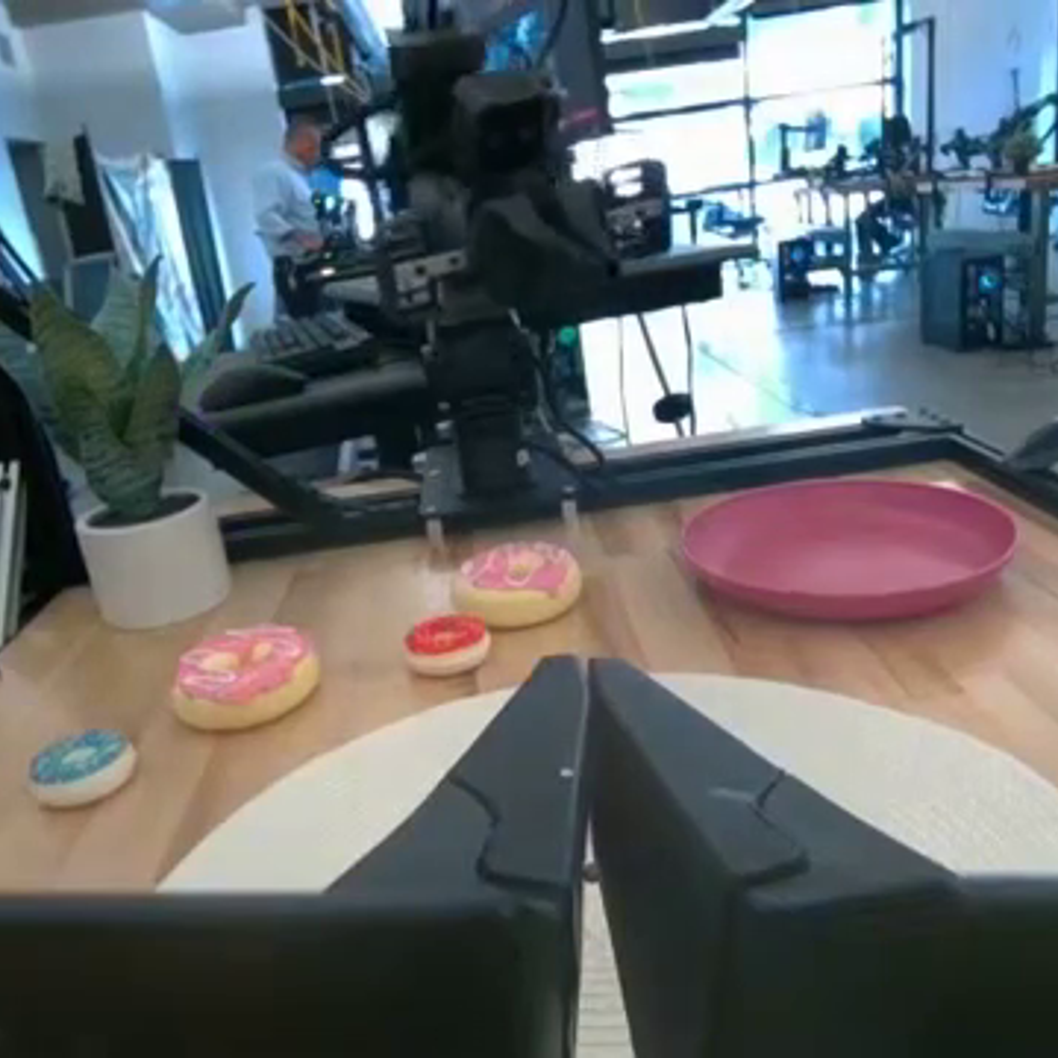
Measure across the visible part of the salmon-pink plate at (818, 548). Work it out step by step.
Real span ≈ 18.8 cm
Opposite edges: (683, 549), (1012, 549)
Span in the image = 1012 − 683 = 329 px
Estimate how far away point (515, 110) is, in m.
0.513
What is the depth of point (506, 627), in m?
0.578
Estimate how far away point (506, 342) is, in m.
0.701
